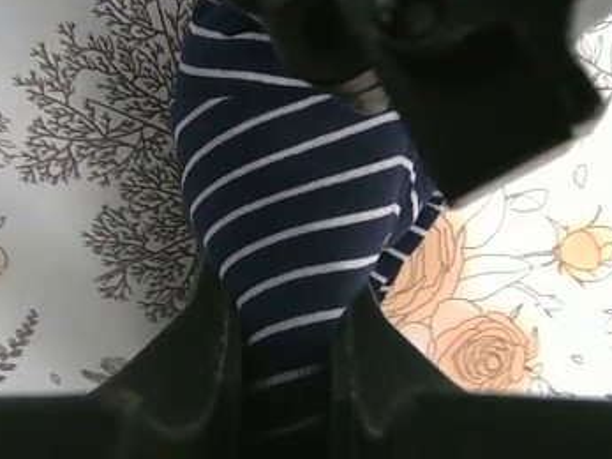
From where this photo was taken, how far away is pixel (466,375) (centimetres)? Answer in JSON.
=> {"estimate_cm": 8.6}
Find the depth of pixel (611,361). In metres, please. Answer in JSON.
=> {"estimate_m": 0.195}
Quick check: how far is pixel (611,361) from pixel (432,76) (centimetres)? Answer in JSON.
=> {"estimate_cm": 17.9}
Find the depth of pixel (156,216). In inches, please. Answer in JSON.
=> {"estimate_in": 6.2}
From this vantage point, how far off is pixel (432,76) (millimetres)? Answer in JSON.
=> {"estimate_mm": 40}
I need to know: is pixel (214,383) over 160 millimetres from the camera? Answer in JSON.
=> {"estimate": false}
